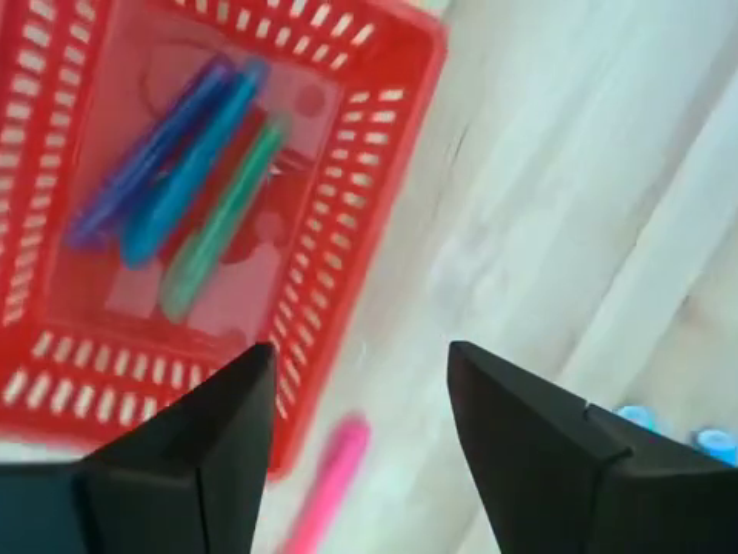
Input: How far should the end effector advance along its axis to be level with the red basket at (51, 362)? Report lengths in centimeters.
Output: Still 6 cm.
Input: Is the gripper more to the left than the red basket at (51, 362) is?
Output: No.
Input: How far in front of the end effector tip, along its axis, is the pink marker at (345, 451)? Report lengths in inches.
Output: 4 in forward.
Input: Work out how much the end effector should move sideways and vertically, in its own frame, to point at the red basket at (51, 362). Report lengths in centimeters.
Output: It's 11 cm left and 3 cm down in the gripper's frame.
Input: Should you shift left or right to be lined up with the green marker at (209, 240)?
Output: Going by the photo, left.
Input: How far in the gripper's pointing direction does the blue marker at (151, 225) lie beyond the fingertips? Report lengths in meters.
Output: 0.08 m forward.
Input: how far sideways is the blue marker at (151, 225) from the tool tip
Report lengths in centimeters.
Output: Should be 7 cm left.
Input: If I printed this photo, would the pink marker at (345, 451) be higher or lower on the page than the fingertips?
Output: The pink marker at (345, 451) is lower in the photo.
